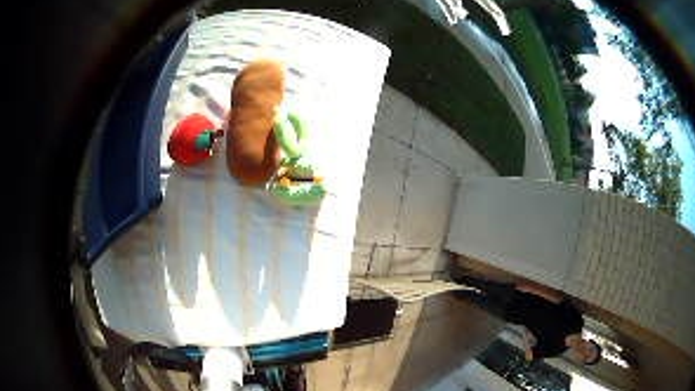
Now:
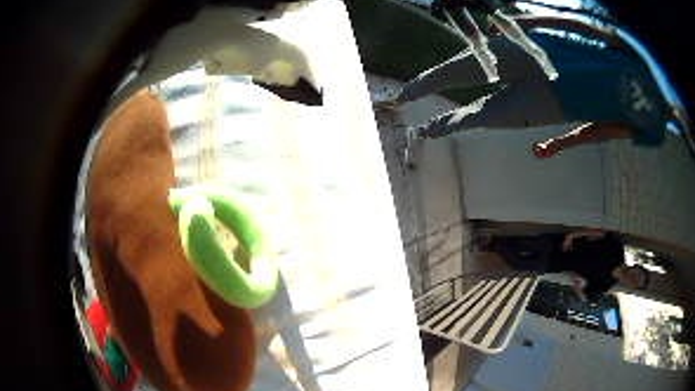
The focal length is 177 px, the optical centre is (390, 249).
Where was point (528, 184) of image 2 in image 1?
[506, 235]
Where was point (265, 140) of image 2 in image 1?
[323, 117]
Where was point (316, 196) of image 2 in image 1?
[332, 146]
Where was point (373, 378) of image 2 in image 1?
[313, 253]
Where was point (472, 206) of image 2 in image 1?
[453, 239]
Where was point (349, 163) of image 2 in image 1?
[351, 141]
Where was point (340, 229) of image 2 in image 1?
[335, 163]
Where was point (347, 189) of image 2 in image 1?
[345, 150]
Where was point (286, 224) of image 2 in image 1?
[316, 150]
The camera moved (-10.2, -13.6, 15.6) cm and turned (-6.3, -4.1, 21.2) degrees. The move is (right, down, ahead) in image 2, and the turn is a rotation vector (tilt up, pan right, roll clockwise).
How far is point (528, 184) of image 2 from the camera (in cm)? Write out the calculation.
Match in image 1: (506, 235)
Lens distortion: too large to triangulate
Depth ~ 105.8 cm
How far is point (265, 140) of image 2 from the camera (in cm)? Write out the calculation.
Match in image 1: (323, 117)
Lens distortion: too large to triangulate
Depth ~ 10.2 cm
